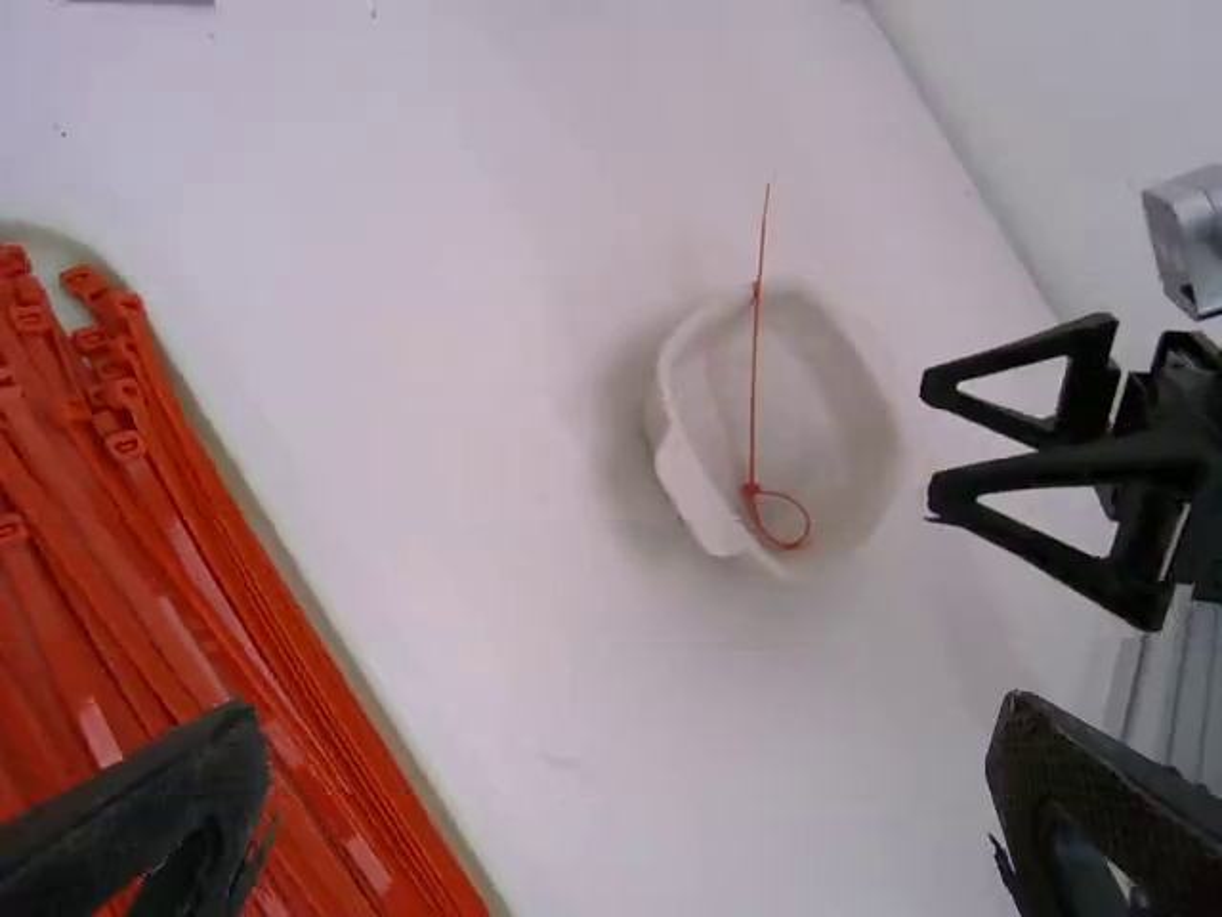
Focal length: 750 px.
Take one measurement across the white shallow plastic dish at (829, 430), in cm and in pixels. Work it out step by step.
Physical size ≈ 14.8 cm
Edges: (699, 308), (840, 555)
Size in pixels = √((840 − 699)² + (555 − 308)²) = 284 px
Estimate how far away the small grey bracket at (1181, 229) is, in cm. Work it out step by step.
Physical size ≈ 4.3 cm
Edges: (1181, 176), (1181, 308)
Size in pixels = 308 − 176 = 132 px
Depth = focal length × physical size / size in pixels = 750 × 4.3 / 132 = 24.4 cm
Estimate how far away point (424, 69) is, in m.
0.38
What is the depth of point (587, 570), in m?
0.33
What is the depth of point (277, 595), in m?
0.24
